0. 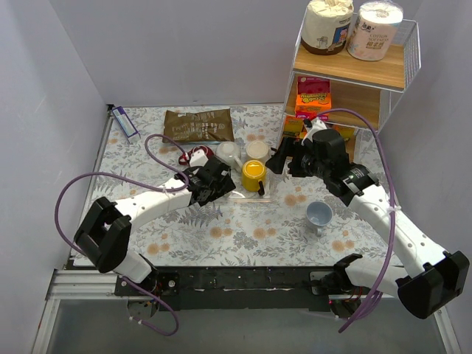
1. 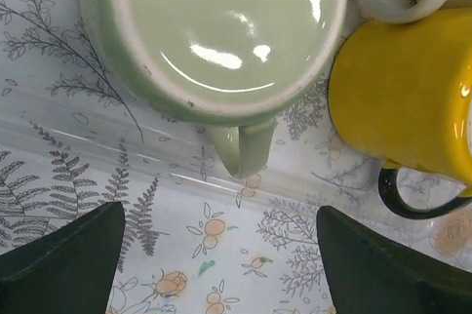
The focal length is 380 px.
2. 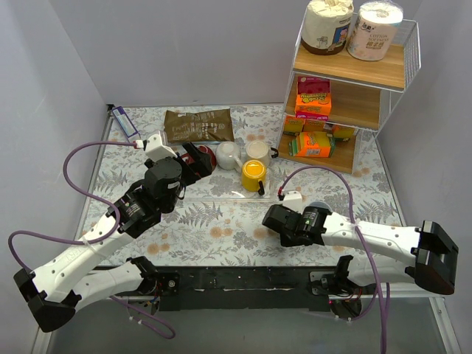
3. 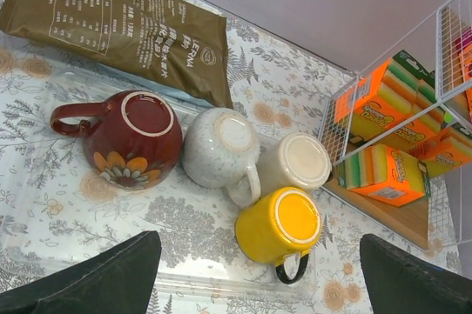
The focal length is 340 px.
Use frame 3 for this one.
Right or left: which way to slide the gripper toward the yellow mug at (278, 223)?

Right.

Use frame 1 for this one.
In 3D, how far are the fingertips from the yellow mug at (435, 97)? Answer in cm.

10.6cm.

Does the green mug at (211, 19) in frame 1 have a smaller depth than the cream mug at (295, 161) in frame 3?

Yes.

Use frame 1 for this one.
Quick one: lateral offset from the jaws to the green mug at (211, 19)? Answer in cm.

0.2cm left.

